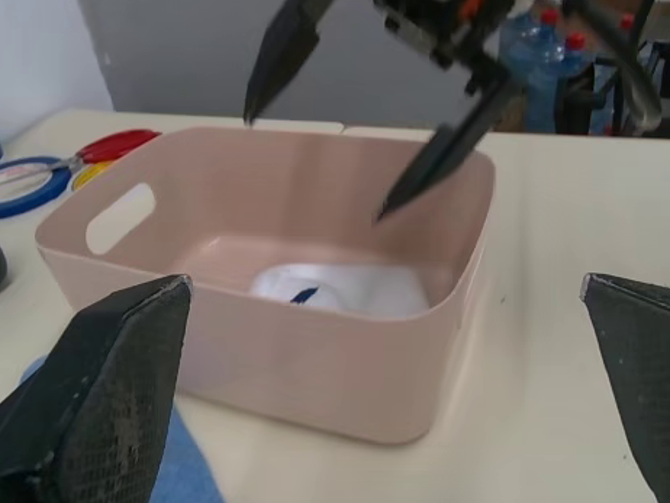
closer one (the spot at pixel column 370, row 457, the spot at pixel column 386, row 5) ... the spot at pixel column 386, row 5
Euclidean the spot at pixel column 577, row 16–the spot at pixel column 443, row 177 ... 82mm
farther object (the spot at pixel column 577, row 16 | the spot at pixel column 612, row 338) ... the spot at pixel column 577, row 16
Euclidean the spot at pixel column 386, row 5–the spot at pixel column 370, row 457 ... 213mm
